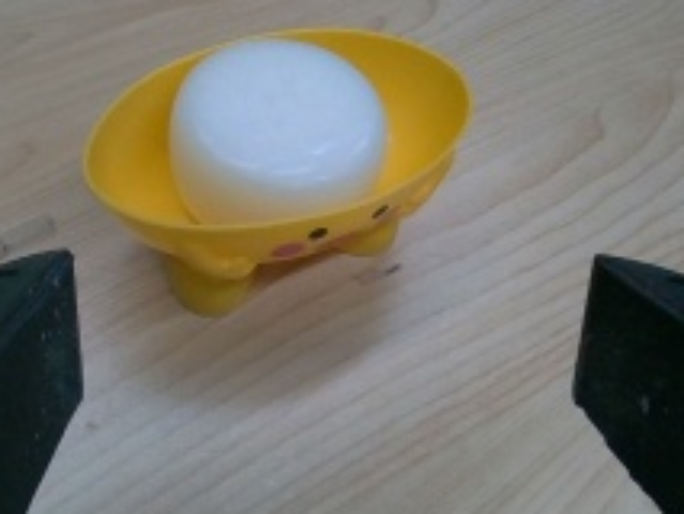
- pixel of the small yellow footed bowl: (415,110)
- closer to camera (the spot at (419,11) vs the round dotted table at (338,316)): not in view
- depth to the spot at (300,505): 20.4 centimeters
